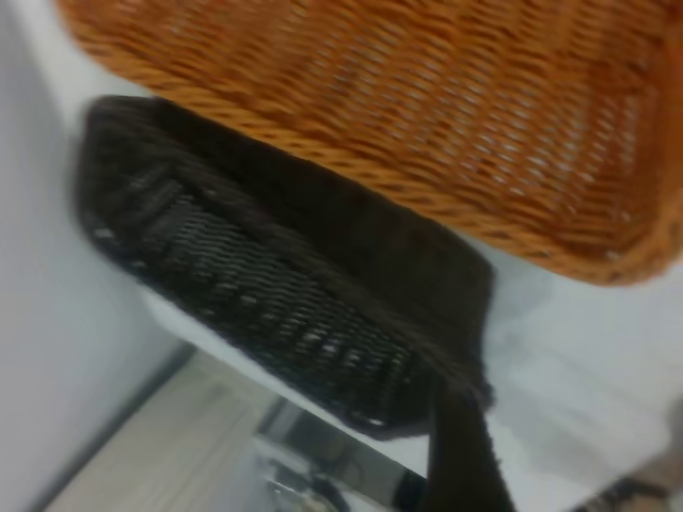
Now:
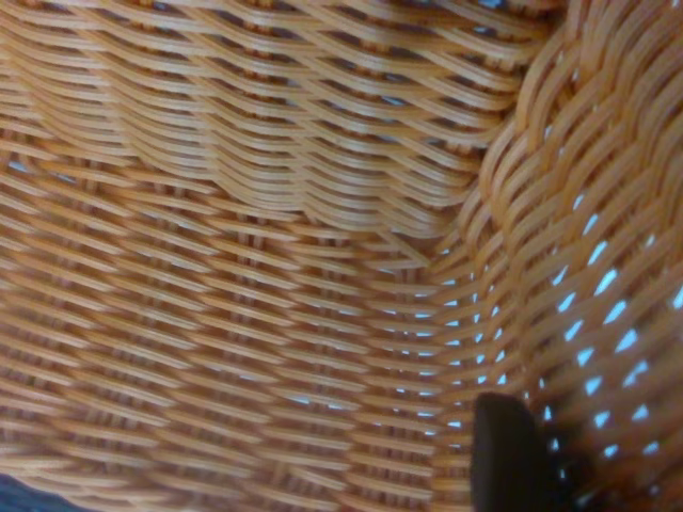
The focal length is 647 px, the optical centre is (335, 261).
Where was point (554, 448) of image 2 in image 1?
on the gripper
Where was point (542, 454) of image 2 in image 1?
on the gripper
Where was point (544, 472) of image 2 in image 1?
on the gripper
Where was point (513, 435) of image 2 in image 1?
on the gripper
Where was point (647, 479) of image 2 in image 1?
on the gripper
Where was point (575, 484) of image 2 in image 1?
on the gripper
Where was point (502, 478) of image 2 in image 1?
on the gripper
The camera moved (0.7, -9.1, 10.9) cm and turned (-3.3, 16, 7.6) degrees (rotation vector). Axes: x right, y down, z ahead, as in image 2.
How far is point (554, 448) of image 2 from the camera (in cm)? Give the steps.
Match in image 1: it moves with the camera, so can't triangulate
Estimated depth ≈ 9.8 cm
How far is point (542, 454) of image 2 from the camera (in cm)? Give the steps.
Match in image 1: it moves with the camera, so can't triangulate
Estimated depth ≈ 9.8 cm
